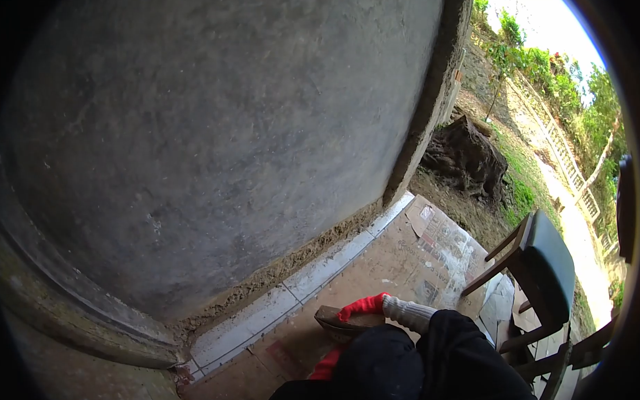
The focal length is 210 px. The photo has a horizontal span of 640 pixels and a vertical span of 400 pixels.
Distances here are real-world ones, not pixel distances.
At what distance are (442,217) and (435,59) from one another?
2.476 feet

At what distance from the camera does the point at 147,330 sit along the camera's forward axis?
29.1 centimetres

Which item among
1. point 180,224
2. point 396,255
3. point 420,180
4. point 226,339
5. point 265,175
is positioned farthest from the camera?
point 420,180

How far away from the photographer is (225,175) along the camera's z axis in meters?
0.307

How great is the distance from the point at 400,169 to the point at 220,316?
2.776ft

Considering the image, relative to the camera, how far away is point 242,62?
212 millimetres

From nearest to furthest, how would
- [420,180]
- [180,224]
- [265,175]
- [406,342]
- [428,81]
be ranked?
[406,342]
[180,224]
[265,175]
[428,81]
[420,180]

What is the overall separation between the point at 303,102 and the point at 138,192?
0.938 feet

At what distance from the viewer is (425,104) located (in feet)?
1.995

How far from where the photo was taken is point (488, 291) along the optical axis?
0.677 metres

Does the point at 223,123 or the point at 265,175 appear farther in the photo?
the point at 265,175

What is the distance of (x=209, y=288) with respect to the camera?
44.9 cm

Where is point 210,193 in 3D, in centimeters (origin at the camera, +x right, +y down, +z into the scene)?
(-17.3, -1.2, 30.3)

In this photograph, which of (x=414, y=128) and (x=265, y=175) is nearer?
(x=265, y=175)

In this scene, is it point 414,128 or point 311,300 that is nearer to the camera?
point 311,300

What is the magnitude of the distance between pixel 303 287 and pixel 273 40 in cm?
65.8

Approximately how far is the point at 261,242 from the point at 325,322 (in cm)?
25.8

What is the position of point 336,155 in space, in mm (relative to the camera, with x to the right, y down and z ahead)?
(38, -102, 483)

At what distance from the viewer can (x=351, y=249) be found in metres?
0.781

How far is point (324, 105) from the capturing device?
0.359 m

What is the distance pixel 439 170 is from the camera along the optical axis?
1.285 meters

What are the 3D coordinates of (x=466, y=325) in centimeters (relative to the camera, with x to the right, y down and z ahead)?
(26.9, 21.9, 26.2)

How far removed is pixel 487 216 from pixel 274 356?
1.554 metres
